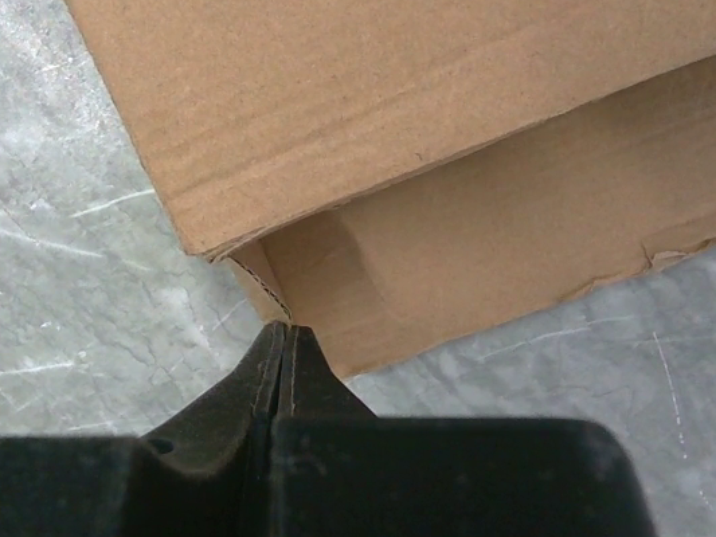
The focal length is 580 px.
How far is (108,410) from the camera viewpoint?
0.195 meters

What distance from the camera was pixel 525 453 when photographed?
1.31 inches

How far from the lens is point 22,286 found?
182 mm

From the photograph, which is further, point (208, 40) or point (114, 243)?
point (114, 243)

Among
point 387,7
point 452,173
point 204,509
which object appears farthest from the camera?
point 452,173

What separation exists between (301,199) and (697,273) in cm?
13.7

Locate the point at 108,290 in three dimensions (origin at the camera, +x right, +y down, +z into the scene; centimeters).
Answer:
(-8.1, 0.7, 18.3)

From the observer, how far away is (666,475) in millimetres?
205

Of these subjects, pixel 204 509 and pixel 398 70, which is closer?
pixel 204 509

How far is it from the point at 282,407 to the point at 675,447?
0.167m

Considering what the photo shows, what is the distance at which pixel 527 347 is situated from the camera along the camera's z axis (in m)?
0.191

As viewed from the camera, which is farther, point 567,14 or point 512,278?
point 512,278

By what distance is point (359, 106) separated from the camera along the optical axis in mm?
107

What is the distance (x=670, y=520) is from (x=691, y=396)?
4.8cm

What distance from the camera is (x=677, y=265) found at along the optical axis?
0.184m

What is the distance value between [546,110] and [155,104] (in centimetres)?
7.2

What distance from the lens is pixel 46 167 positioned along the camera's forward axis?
17.1 centimetres

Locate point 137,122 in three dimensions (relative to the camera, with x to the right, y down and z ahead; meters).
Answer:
(-0.042, -0.027, 0.106)

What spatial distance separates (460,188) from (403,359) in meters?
0.057

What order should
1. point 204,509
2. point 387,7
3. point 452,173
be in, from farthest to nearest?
point 452,173, point 387,7, point 204,509

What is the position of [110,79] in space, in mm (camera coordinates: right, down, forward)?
(-46, -35, 104)

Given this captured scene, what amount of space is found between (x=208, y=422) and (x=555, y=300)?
0.132m

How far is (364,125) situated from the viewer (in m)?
0.108
